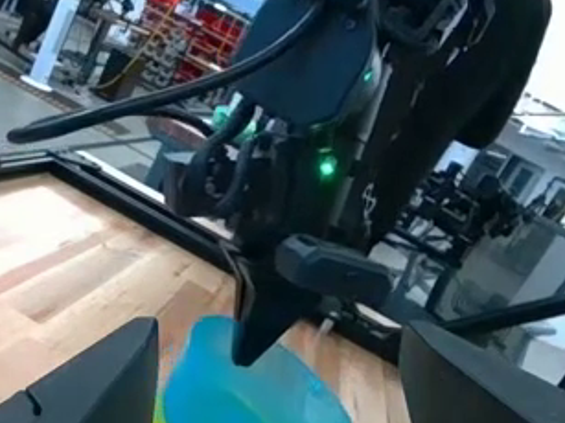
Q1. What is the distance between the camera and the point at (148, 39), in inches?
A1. It's 199.6 inches away.

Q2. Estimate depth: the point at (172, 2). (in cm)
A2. The camera is 502.1 centimetres from the point at (172, 2).

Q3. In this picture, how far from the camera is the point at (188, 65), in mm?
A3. About 5058 millimetres.

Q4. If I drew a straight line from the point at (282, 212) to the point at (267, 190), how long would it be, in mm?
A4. I get 15 millimetres.

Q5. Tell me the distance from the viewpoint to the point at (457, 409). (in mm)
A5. Maybe 85 millimetres.

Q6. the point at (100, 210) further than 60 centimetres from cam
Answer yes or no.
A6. Yes.

